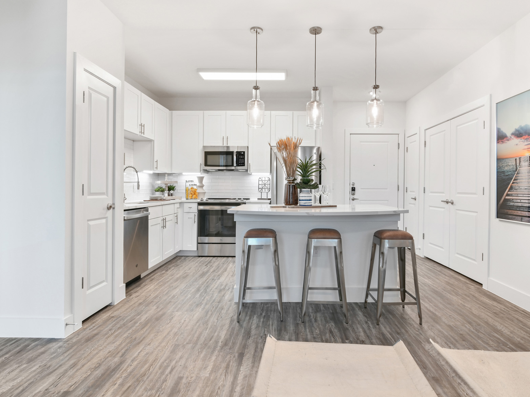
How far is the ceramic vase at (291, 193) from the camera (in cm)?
341.0
